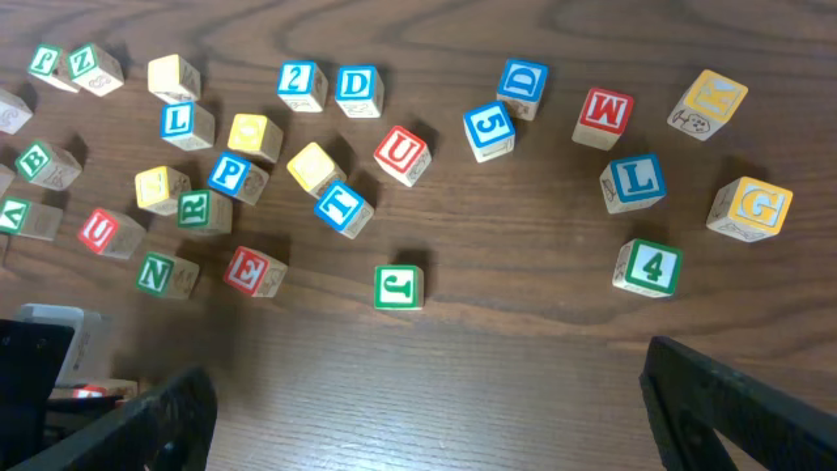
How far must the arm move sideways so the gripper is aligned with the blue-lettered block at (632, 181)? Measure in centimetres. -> Right by 14.3 centimetres.
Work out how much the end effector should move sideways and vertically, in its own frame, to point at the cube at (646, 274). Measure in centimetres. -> Right by 14.7 centimetres, then down by 6.4 centimetres.
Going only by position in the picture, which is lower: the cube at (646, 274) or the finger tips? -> The finger tips.
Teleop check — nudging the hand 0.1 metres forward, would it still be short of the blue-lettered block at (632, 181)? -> Yes.
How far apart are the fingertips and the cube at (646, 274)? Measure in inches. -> About 9.0 inches.
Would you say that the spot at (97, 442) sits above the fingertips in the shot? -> No.
